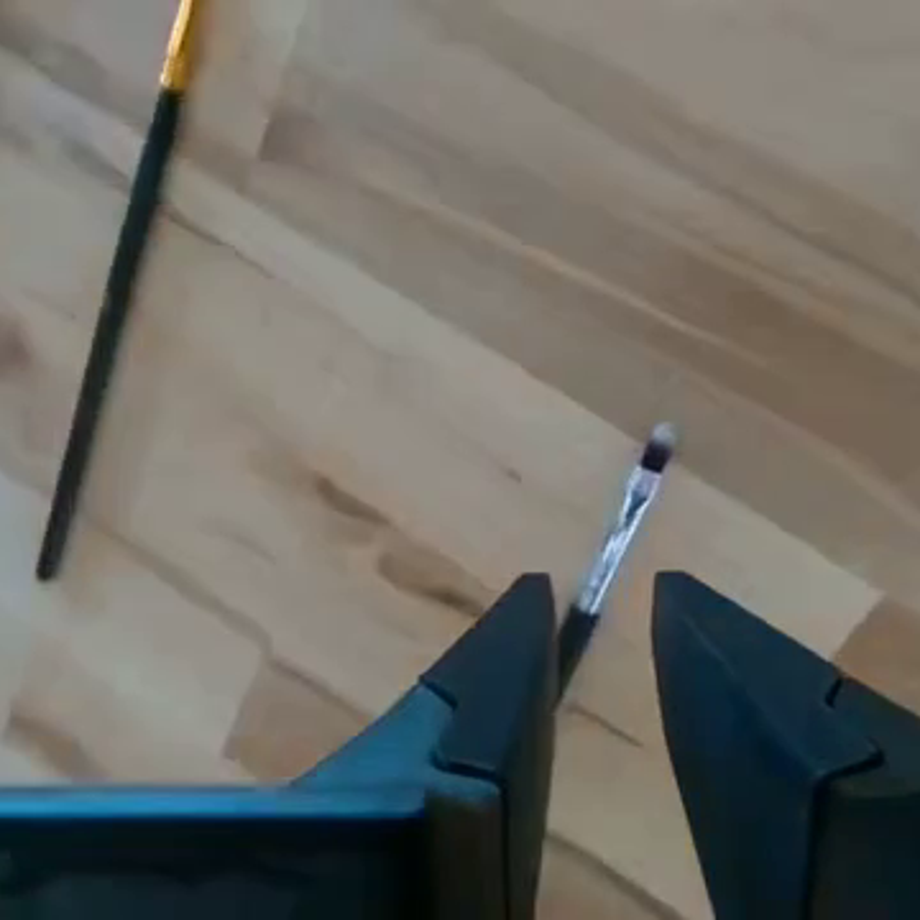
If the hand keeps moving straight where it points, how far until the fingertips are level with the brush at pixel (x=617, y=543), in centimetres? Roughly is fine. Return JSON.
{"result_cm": 5}

